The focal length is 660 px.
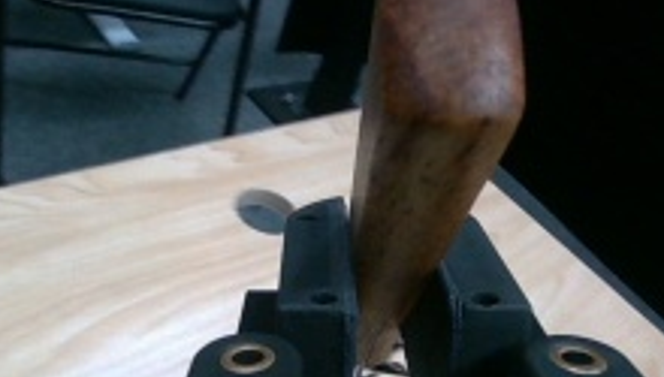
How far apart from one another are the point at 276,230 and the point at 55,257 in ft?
0.519

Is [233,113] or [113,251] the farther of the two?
[233,113]

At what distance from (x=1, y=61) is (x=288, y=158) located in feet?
2.484

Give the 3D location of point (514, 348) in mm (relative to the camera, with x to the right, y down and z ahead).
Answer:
(21, 19, 75)

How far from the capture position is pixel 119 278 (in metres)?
0.406

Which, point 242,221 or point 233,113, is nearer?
point 242,221

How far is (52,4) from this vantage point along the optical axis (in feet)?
3.358

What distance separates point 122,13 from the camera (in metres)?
1.067

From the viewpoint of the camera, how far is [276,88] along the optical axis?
173.9cm

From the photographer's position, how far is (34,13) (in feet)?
5.439

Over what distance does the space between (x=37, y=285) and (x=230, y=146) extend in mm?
212

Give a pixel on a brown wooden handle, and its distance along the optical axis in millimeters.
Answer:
(439,131), 58 millimeters

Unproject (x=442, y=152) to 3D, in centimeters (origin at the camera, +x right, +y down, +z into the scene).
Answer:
(1.0, -0.3, 6.1)

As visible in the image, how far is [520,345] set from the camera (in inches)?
2.93

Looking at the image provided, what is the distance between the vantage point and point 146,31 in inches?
69.36

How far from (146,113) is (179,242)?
1.136 metres

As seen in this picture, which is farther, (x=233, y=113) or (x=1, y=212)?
(x=233, y=113)

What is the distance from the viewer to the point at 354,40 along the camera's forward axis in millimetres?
1572
